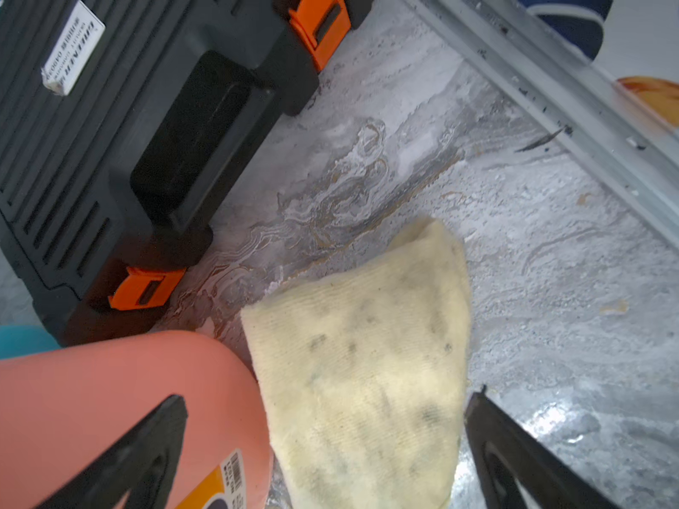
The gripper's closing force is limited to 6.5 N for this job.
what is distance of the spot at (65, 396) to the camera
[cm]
about 11.8 cm
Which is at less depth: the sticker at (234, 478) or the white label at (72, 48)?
the sticker
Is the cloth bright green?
No, the cloth is pale yellow.
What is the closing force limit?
The closing force limit is 6.5 N.
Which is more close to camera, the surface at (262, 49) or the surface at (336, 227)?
the surface at (262, 49)
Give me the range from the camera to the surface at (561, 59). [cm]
about 19.0 cm
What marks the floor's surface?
Swirling, marble-like veins
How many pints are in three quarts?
There are six pints in three quarts.
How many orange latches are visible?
There are two orange latches visible.
